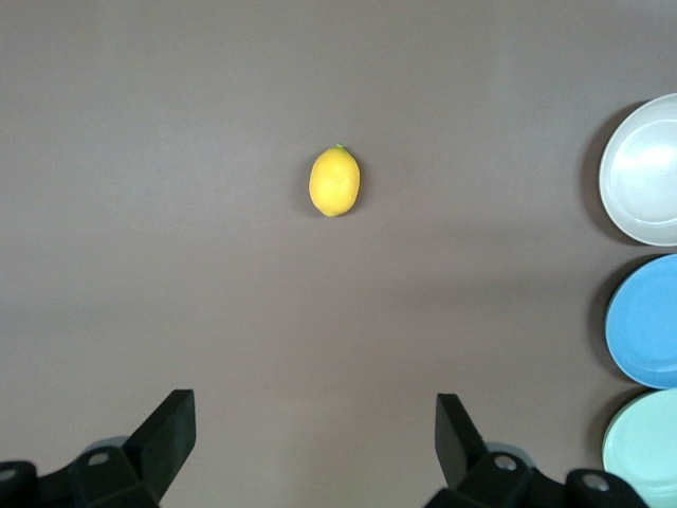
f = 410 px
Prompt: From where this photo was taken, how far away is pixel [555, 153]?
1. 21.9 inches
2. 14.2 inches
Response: 1

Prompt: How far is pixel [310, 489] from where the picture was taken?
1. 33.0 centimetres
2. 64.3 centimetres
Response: 2

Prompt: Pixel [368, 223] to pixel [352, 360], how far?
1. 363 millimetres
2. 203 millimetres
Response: 2

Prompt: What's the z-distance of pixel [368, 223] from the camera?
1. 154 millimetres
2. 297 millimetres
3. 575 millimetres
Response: 3

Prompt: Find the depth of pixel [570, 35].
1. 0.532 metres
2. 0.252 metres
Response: 1

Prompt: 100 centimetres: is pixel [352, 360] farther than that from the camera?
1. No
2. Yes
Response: 1

